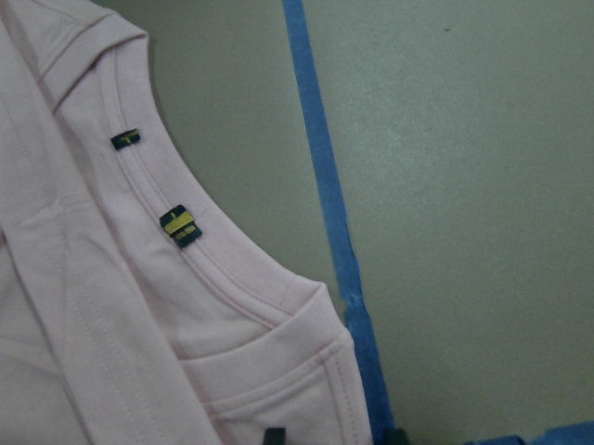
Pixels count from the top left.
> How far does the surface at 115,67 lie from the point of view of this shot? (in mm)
Approximately 208 mm.
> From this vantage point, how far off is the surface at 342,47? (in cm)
21.1 cm, roughly.
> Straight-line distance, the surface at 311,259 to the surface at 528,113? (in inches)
Estimated: 4.8 in.
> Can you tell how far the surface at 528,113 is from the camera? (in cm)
19.8 cm from the camera.
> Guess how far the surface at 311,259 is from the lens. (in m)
It's roughly 0.175 m from the lens.
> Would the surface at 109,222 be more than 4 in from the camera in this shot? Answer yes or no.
Yes
